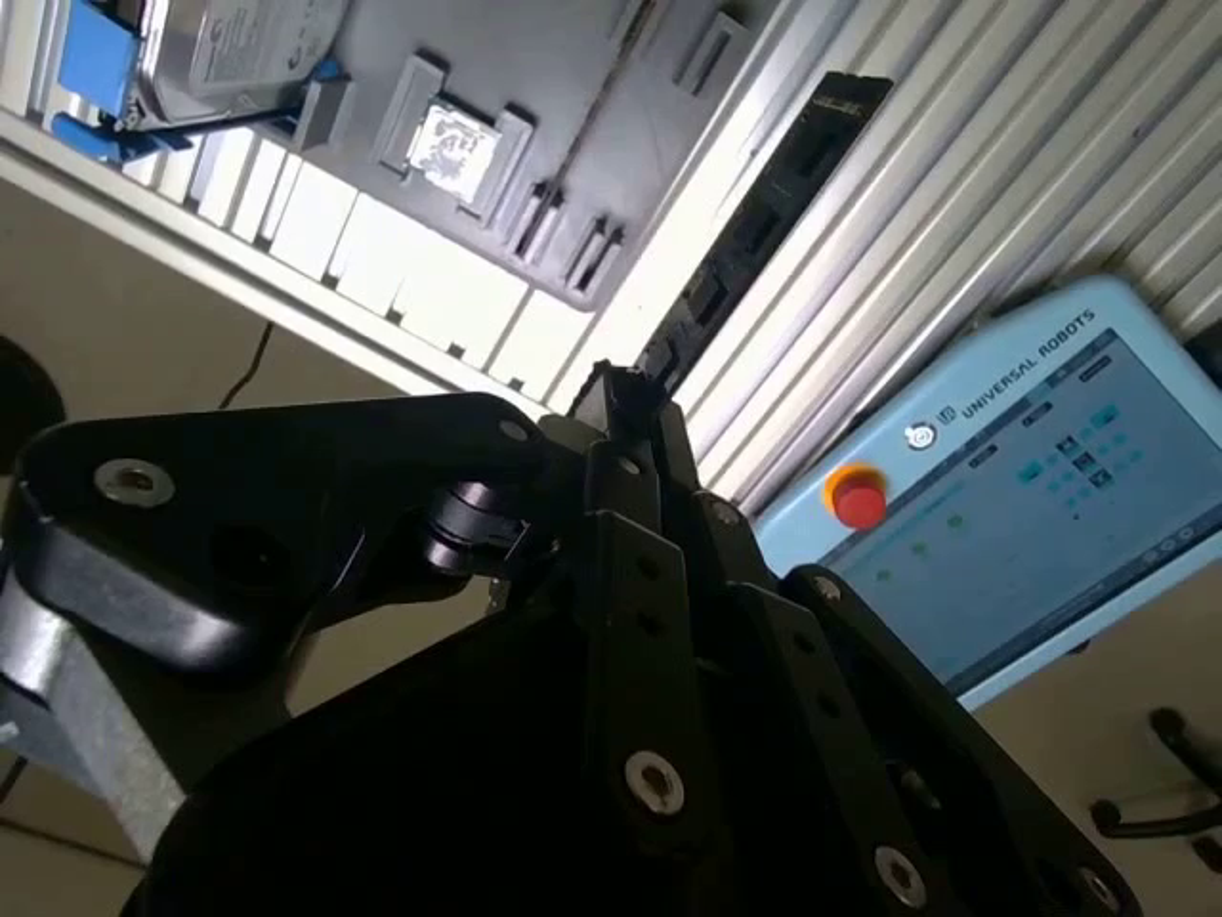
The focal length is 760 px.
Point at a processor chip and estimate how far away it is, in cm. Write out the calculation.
Pixel: (451, 151)
Edge pixels: (417, 134), (487, 169)
Size in pixels = sqrt((487 - 417)^2 + (169 - 134)^2) = 78 px
True size ≈ 3.7 cm
Depth = focal length * true size / size in pixels = 760 * 3.7 / 78 = 36.1 cm
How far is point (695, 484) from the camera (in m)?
0.133
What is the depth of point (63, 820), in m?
2.032
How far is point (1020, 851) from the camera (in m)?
0.075
